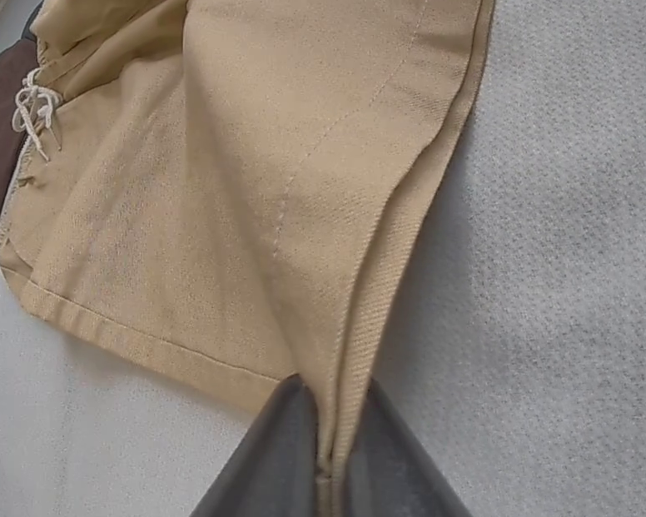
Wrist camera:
Measured from the camera, the closer of the surface at (519, 349) and the surface at (42, 455) is the surface at (519, 349).
The distance from the surface at (376, 223) to the surface at (519, 349) is 40 millimeters.
Between the surface at (618, 62) and the surface at (131, 62), the one more in the foreground is the surface at (618, 62).
From where the picture was taken, the surface at (376, 223) is about 89 millimeters away.
The distance between the lens and the surface at (126, 260) is 171 millimeters.
Taking depth into account, the surface at (42, 455) and the surface at (618, 62) are 319 millimeters apart.
